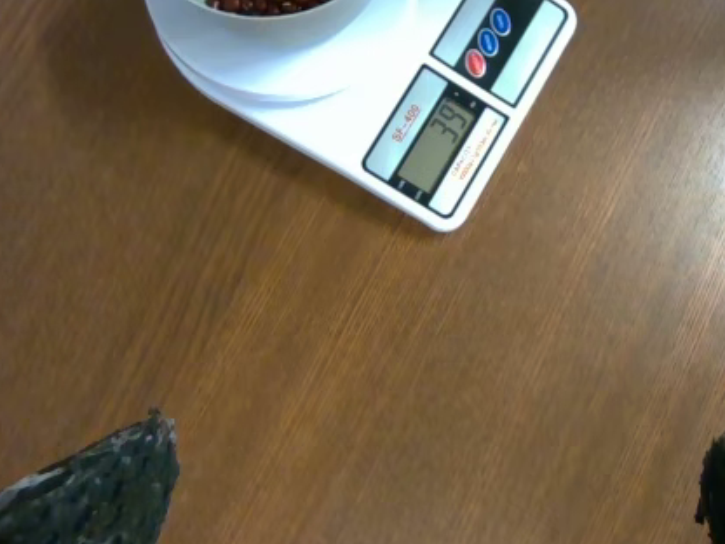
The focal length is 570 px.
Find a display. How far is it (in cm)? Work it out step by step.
Pixel: (438, 143)
Opposite edges: (414, 183), (460, 105)
Apparent span = sqrt((460 - 414)^2 + (183 - 105)^2) = 91 px
True span: about 5.0 cm
Depth = focal length * true span / apparent span = 570 * 5.0 / 91 = 31.3 cm
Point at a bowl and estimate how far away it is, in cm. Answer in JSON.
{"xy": [302, 28], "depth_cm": 25.8}
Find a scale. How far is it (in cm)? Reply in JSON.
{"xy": [399, 100], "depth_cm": 30.4}
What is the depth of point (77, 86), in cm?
31.9
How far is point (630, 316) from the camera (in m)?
0.316
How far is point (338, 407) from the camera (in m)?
0.301
